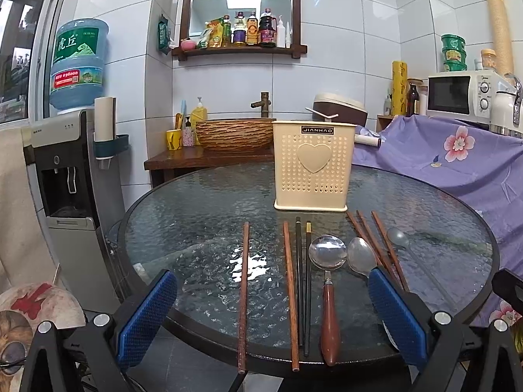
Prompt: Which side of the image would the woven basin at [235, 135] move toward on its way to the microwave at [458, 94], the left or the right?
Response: right

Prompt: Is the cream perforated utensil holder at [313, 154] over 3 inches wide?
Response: Yep.

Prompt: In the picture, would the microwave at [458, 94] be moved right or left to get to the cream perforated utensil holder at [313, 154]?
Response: left

